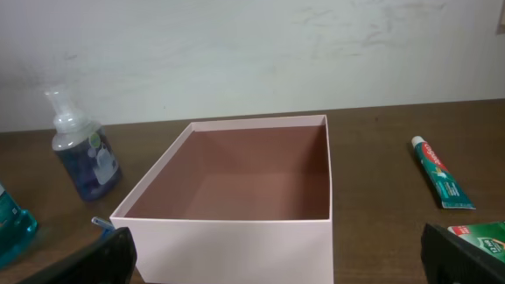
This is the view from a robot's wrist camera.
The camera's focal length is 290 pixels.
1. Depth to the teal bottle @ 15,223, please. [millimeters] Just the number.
352
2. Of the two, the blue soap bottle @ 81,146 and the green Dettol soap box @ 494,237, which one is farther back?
blue soap bottle
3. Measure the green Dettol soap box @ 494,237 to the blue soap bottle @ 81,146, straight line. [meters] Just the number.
0.502
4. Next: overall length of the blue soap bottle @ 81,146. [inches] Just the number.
6.5
